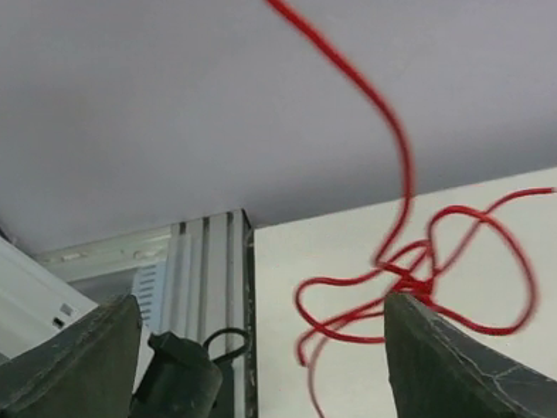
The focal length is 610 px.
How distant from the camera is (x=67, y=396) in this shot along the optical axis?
93 mm

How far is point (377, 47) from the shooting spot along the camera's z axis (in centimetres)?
61.1

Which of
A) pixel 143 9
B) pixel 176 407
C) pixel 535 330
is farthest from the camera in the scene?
pixel 143 9

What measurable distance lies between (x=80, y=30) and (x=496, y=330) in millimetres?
472

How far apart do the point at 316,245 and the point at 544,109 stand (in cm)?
28.5

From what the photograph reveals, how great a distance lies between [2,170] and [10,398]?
0.67 metres

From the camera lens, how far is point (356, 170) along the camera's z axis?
710 mm

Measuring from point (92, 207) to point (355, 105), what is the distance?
0.33 metres

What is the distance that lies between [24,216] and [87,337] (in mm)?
679

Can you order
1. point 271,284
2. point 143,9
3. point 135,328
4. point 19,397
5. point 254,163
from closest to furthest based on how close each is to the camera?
point 19,397, point 135,328, point 143,9, point 271,284, point 254,163

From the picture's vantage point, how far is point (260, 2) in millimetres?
576

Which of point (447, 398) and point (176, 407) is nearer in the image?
point (447, 398)

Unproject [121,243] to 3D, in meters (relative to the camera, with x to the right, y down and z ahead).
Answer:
(-0.193, 0.042, 0.746)

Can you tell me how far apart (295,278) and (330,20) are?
0.26m

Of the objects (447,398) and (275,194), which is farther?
(275,194)

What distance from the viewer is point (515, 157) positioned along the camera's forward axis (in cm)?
70.5

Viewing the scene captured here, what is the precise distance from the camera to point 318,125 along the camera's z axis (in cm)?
66.7

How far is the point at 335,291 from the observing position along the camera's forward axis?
0.61 metres

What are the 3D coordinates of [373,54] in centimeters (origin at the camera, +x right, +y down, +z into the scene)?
(9.4, -15.2, 61.5)

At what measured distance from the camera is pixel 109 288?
693mm

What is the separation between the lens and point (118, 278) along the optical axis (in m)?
0.70

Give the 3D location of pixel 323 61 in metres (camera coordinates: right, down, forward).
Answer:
(0.045, -0.146, 0.619)

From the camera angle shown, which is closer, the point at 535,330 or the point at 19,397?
the point at 19,397
